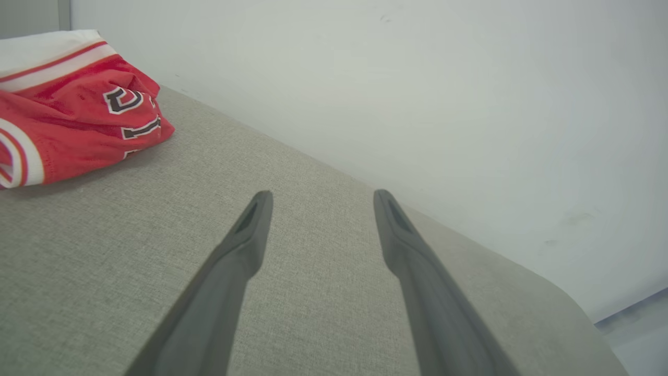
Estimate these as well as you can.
Q1. What distance is pixel (280, 317) from the camera at?
A1. 21.6 cm

Q2. Has pixel (601, 350) got more than 100 cm of space between it and the camera? (yes/no)
A2. no

Q3. How far from the camera would you say pixel (295, 108) is?
A3. 61.6 cm

